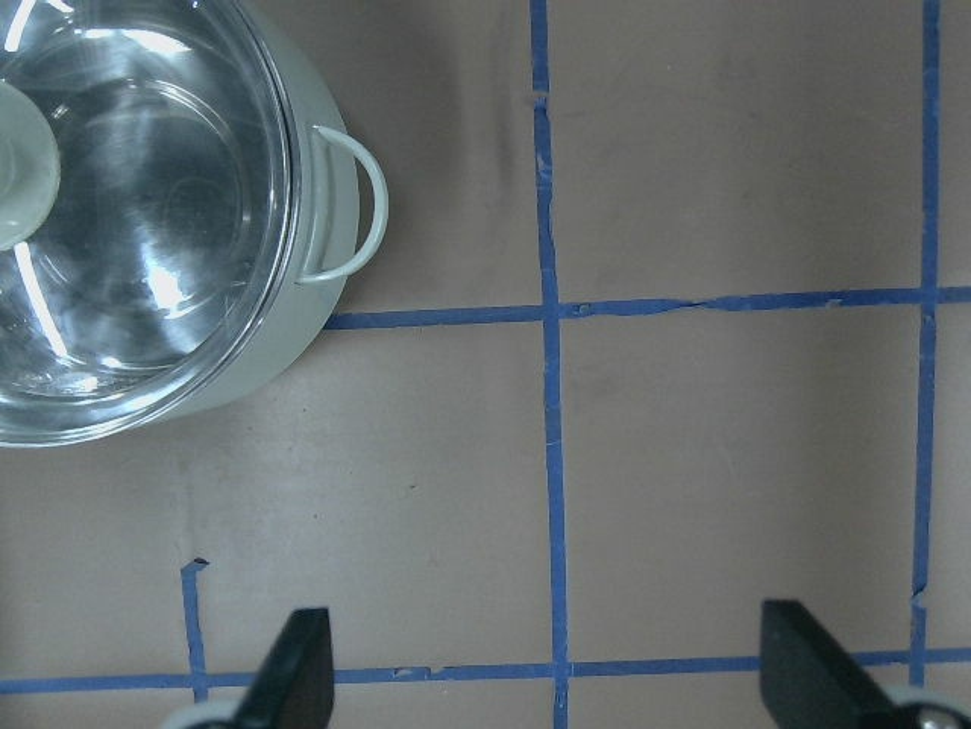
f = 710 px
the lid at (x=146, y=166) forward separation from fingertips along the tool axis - 0.25m
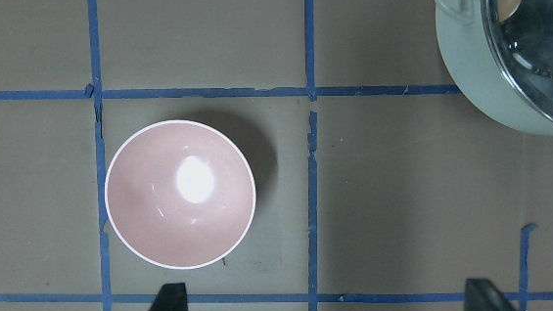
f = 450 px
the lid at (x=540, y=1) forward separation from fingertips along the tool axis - 0.30m
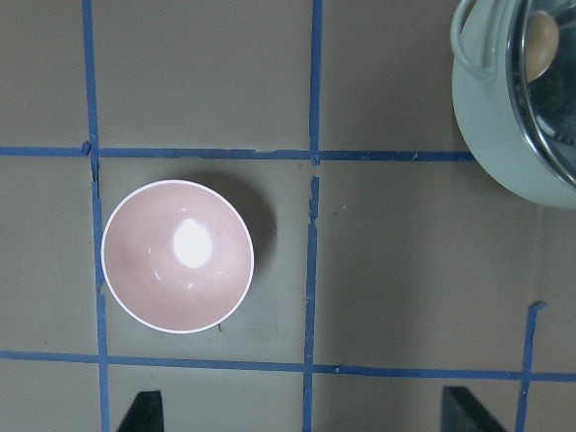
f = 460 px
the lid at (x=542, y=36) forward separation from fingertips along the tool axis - 0.24m
